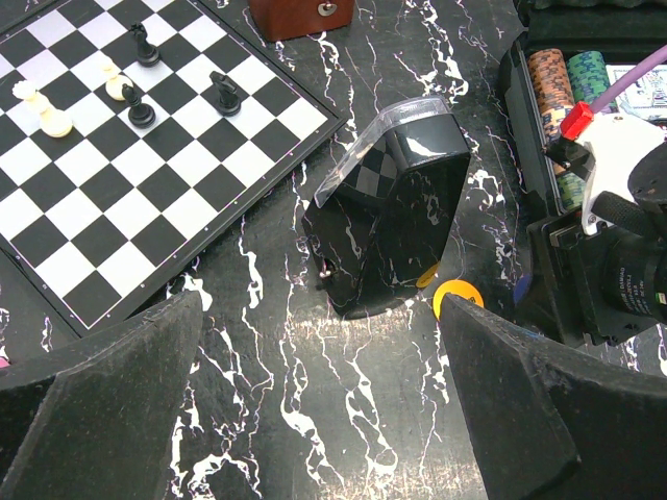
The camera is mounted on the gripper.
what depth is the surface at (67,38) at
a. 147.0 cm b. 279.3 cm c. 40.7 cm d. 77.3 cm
c. 40.7 cm

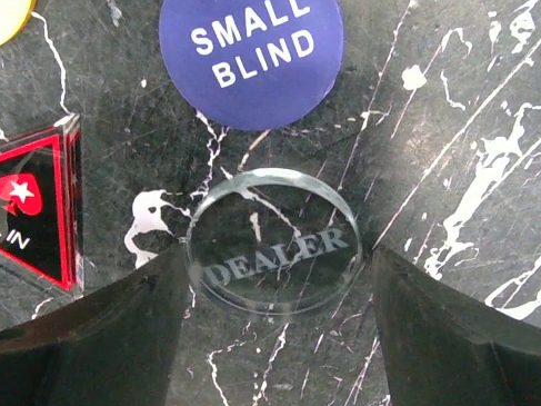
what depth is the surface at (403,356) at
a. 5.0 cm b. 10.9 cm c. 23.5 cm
b. 10.9 cm

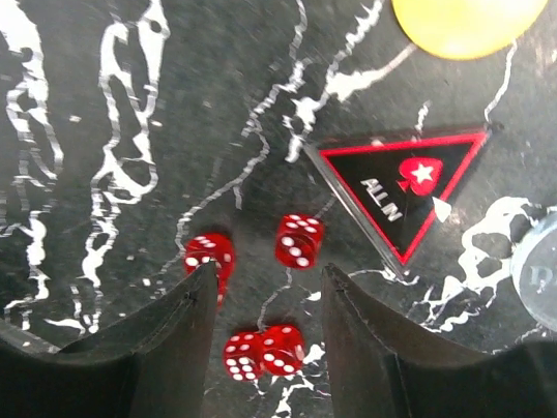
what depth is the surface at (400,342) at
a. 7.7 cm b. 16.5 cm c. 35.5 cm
a. 7.7 cm

